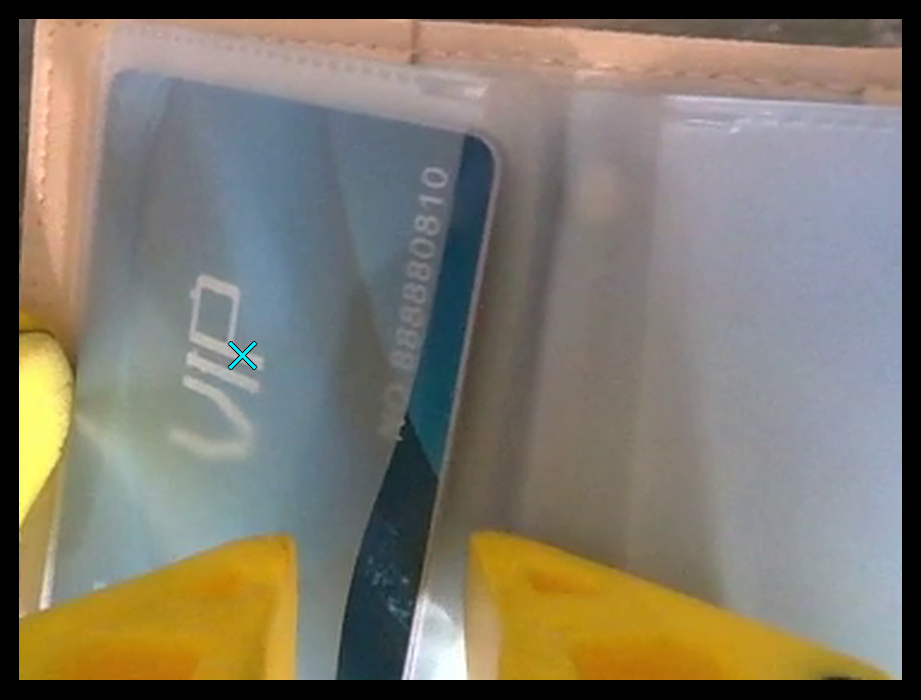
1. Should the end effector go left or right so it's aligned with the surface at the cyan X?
Easy: left.
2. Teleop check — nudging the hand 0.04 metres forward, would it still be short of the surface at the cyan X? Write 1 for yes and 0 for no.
0
